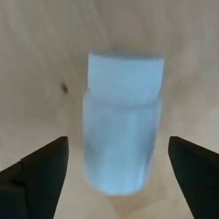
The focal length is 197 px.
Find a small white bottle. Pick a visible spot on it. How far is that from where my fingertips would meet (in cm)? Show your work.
Where the fingertips would meet: pixel (118, 144), depth ≈ 10.9 cm
Small white bottle: pixel (122, 128), depth ≈ 9.8 cm
Forward = object depth - fingertip depth = 9.8 - 10.9 = -1.1 cm
Right of the fingertips ≈ 0.1 cm
Down from the fingertips ≈ -1.0 cm
Total distance = √(forward² + right² + down²) = √((-1.1)² + 0.1² + (-1.0)²) = 1.5 cm
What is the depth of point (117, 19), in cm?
10.6
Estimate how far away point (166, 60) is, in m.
0.121
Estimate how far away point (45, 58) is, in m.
0.108
